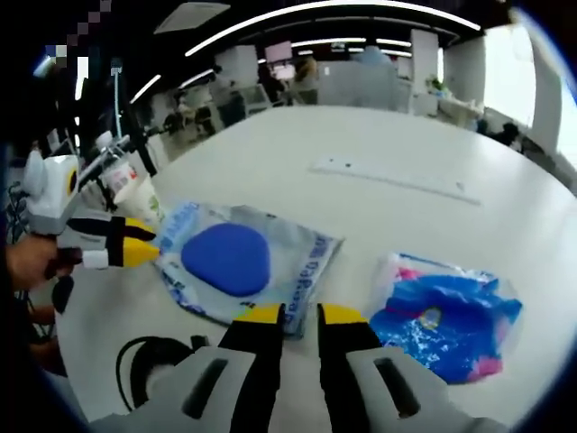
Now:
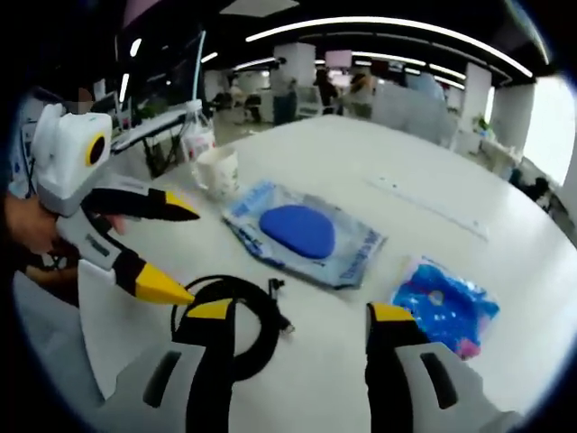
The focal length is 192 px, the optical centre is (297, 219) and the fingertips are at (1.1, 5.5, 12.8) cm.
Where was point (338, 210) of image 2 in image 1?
[272, 218]
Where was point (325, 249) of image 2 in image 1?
[258, 279]
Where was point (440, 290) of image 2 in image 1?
[435, 307]
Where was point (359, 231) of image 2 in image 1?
[302, 241]
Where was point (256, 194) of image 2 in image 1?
[178, 221]
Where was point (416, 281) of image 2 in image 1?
[398, 300]
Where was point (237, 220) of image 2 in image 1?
[160, 259]
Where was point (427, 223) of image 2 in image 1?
[399, 203]
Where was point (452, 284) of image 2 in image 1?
[451, 294]
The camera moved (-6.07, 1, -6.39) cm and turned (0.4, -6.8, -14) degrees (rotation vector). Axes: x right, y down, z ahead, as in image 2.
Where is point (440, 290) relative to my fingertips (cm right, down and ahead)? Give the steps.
Match in image 1: (435, 307)
Lens distortion: too large to triangulate
Depth: about 15.1 cm
Right of the camera: about 15.3 cm
Down from the camera: about 7.6 cm
From the fingertips = (right, down, depth) - fingertips = (15.3, 7.6, 15.1) - (1.1, 5.5, 12.8) = (14.2, 2.1, 2.3) cm
Would closing now pinch that exact spot? no
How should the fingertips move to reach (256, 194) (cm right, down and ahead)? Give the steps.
Match in image 1: (178, 221)
Lens distortion: too large to triangulate
Depth: about 29.4 cm
Right of the camera = (x - centre x) * depth / focal length = (256 - 297) * 29.4 / 192 = -6.3 cm
Down from the camera = (y - centre y) * depth / focal length = (194 - 219) * 29.4 / 192 = -3.8 cm
From the fingertips = (right, down, depth) - fingertips = (-6.3, -3.8, 29.4) - (1.1, 5.5, 12.8) = (-7.4, -9.3, 16.6) cm
Would closing now pinch that exact spot? no
